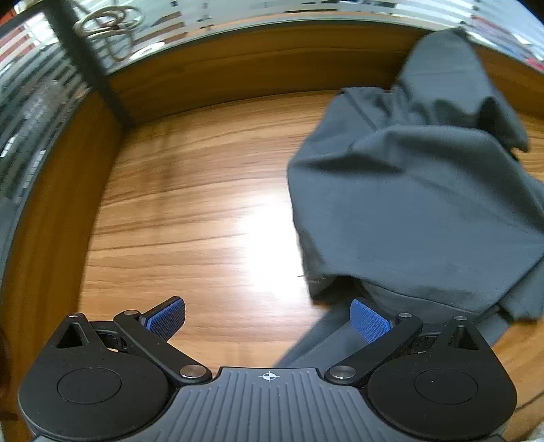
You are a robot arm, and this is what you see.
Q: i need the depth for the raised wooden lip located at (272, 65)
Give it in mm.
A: approx. 332 mm
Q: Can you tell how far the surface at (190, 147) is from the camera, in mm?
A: approx. 349 mm
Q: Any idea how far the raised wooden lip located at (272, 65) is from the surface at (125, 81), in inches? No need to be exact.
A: approx. 10 in
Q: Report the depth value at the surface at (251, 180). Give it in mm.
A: approx. 306 mm
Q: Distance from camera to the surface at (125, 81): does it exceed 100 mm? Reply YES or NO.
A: YES
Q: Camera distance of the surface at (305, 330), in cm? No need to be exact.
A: approx. 22 cm
